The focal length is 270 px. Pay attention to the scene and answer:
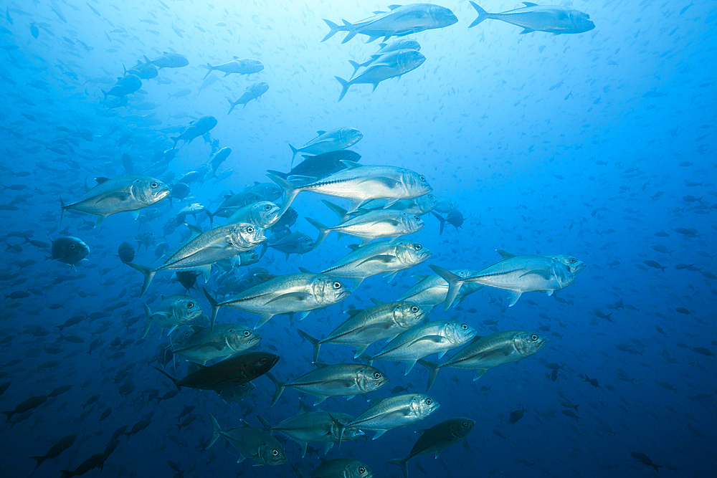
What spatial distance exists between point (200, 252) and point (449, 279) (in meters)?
2.64

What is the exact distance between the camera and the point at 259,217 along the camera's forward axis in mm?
3535

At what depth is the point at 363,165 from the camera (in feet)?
10.5

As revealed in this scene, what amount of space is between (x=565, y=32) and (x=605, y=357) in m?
22.3

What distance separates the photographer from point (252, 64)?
36.6ft

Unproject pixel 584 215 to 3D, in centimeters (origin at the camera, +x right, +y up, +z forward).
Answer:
(5425, 567, 6356)

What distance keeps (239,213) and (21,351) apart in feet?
39.8

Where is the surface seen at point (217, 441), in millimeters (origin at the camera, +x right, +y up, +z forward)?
(-4955, -7136, 9320)

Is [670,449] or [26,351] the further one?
[670,449]

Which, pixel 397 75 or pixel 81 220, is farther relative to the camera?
pixel 81 220

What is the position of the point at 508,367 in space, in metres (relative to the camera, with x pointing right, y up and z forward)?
(8.28, -7.07, 14.60)

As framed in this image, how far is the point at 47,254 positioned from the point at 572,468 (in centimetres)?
2947

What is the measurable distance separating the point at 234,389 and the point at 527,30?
8587mm

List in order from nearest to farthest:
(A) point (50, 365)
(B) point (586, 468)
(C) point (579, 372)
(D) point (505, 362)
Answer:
(D) point (505, 362) < (A) point (50, 365) < (B) point (586, 468) < (C) point (579, 372)

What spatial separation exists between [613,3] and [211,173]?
89.1 metres

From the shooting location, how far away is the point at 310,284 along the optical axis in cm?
269

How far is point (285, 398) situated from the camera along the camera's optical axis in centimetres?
1063

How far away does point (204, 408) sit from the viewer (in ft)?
29.9

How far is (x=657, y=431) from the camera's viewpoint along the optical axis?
44.3ft

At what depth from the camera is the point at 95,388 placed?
8961 millimetres

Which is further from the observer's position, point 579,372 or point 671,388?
point 579,372

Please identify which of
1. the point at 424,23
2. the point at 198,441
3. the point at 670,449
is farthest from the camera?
the point at 670,449

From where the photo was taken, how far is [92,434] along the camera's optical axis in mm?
8195
